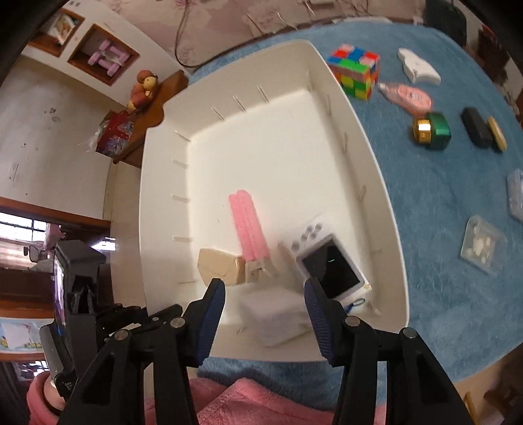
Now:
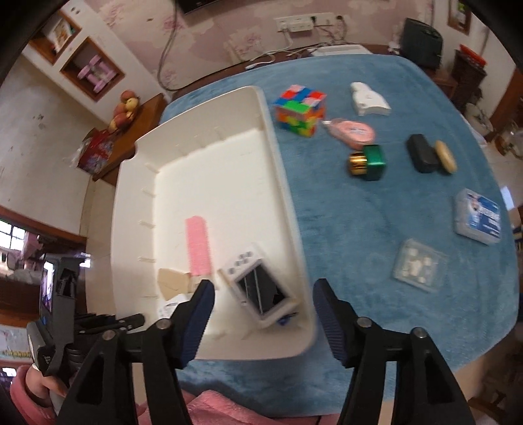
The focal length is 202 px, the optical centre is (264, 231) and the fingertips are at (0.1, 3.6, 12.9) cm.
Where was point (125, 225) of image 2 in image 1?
[155, 200]
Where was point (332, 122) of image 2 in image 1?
[387, 86]
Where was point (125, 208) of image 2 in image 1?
[153, 181]
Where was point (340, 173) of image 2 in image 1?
[403, 140]
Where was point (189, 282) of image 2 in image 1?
[238, 264]
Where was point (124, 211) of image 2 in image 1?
[153, 184]
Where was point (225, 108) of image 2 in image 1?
[270, 65]
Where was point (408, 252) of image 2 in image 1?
[472, 230]
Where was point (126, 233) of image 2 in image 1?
[157, 210]
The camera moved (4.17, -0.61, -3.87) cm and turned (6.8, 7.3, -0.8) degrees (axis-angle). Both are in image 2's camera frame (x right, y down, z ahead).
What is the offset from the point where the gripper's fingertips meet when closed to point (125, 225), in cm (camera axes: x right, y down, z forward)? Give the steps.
Match in image 1: (155, 200)
Lens distortion: too large to triangulate
Depth ≈ 25.3 cm
Right of the camera ≈ -21.0 cm
Down from the camera ≈ -1.0 cm
From the fingertips = (right, down, depth) − fingertips = (-21.0, -1.0, 25.3) − (0.1, 3.6, 12.9) = (-21.1, -4.6, 12.4) cm
Is that point where the fingertips would close? no
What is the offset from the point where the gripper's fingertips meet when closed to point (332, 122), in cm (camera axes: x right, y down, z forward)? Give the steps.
Match in image 1: (387, 86)
Lens distortion: too large to triangulate
Depth ≈ 26.0 cm
Right of the camera ≈ 10.3 cm
Down from the camera ≈ -16.5 cm
From the fingertips = (right, down, depth) − fingertips = (10.3, -16.5, 26.0) − (0.1, 3.6, 12.9) = (10.2, -20.1, 13.1) cm
Is that point where the fingertips would close? no
